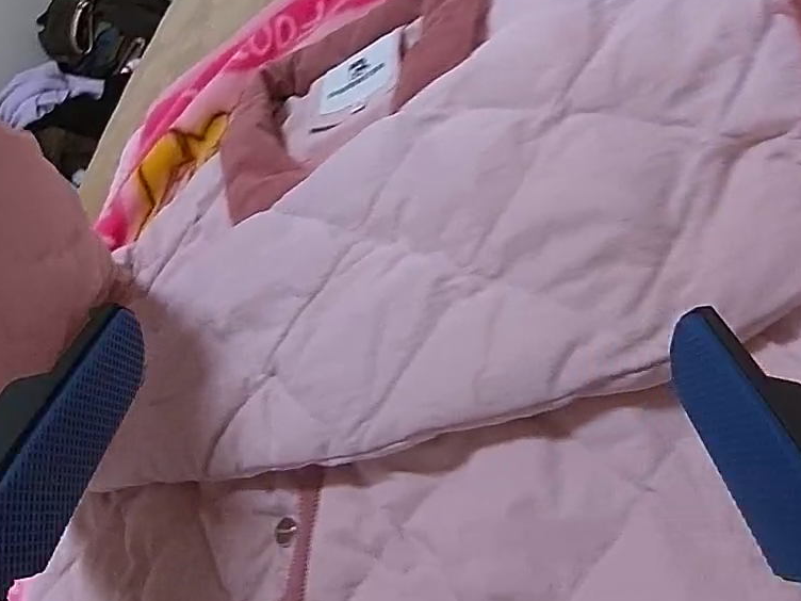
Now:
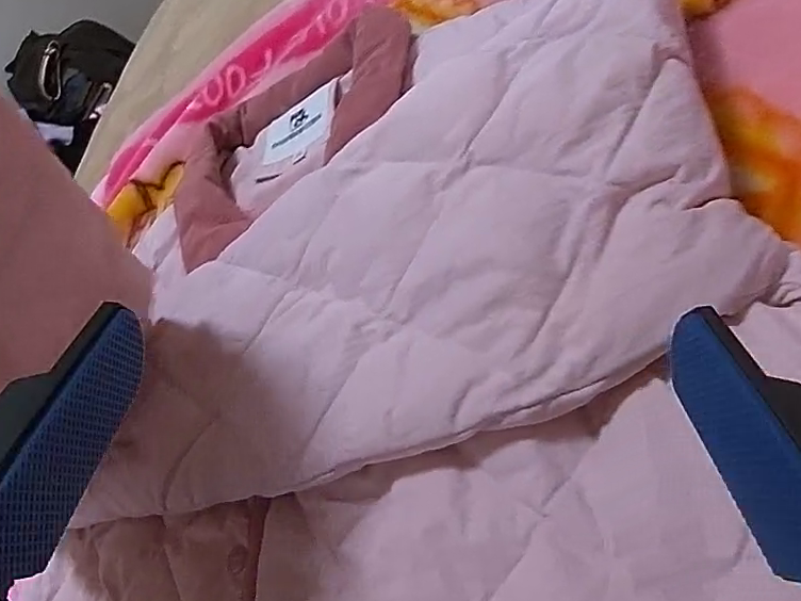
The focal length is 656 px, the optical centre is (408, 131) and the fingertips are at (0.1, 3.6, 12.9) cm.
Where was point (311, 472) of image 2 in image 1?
[382, 439]
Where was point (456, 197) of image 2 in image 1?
[552, 146]
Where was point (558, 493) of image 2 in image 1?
[663, 466]
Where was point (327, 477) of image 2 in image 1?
[400, 445]
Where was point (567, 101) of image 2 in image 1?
[674, 49]
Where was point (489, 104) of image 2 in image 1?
[585, 51]
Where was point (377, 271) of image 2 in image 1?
[460, 222]
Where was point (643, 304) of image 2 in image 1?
[764, 262]
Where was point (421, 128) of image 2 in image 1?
[508, 74]
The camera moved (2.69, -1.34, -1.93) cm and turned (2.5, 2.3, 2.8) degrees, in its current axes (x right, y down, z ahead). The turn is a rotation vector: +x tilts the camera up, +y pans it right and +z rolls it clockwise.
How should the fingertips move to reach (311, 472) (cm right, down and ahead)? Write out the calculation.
Match in image 1: (382, 439)
Lens distortion: too large to triangulate
Depth by eye ≈ 24.5 cm
Right of the camera ≈ -4.0 cm
Down from the camera ≈ 14.2 cm
From the fingertips = (right, down, depth) - fingertips = (-4.0, 14.2, 24.5) - (0.1, 3.6, 12.9) = (-4.1, 10.6, 11.6) cm
Between the fingers? no
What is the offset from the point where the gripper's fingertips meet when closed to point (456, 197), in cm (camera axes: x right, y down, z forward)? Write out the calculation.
Match in image 1: (552, 146)
Lens distortion: small
Corrected for the turn = (552, 146) rotated by (-2.5, -2.3, -2.8) degrees = (526, 168)
Disparity in x = 526 - 456 = 70 px
Pixels from centre = 526 - 408 = 118 px
Depth = (focal length × move right - pixels from centre × move ahead) / disparity = (656 × 2.69 - 118 × (-1.93)) / 70 = (1764.64 - (-227.74)) / 70 = 1992.38 / 70 = 28.5 cm
Right of the camera = (x - centre x) × depth / focal length = (456 - 408) × 28.5 / 656 = 2.1 cm
Down from the camera = (y - centre y) × depth / focal length = (197 - 131) × 28.5 / 656 = 2.9 cm
From the fingertips = (right, down, depth) - fingertips = (2.1, 2.9, 28.5) - (0.1, 3.6, 12.9) = (2.0, -0.7, 15.6) cm
Between the fingers? no
